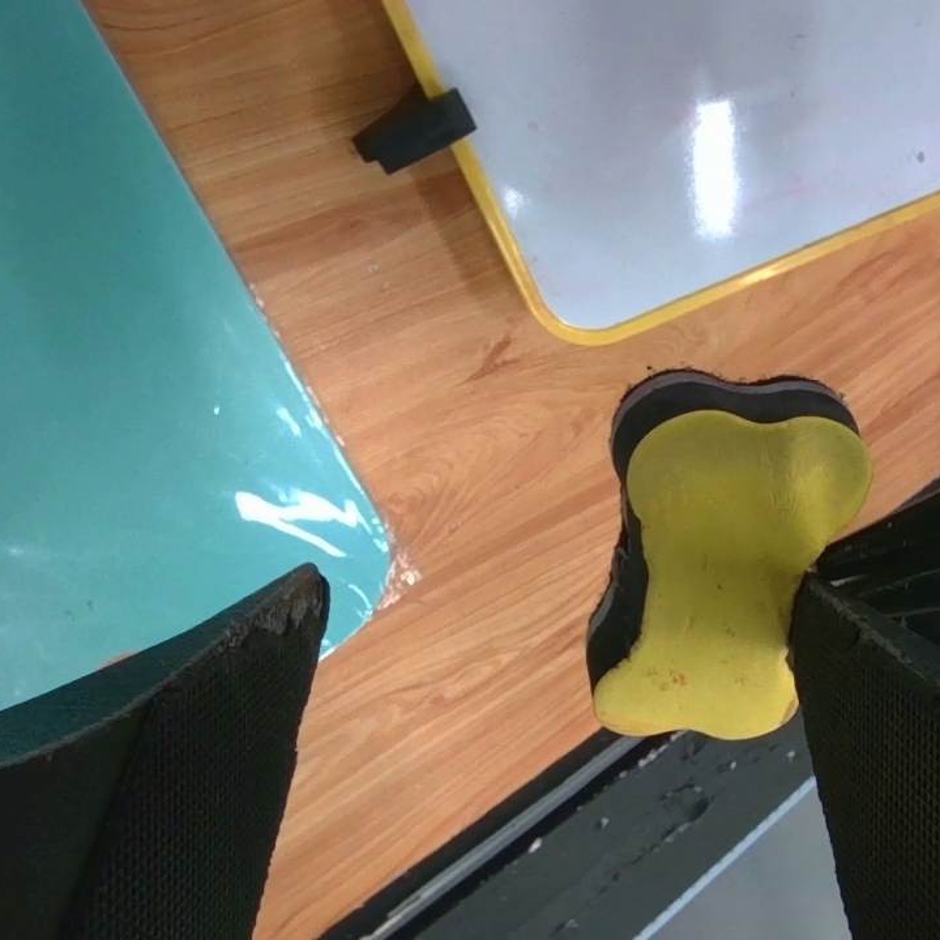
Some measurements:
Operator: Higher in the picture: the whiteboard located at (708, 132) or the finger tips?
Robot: The whiteboard located at (708, 132).
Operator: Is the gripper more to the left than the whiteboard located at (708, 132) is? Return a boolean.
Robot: True
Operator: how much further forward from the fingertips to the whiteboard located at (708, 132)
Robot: Roughly 17.5 cm.
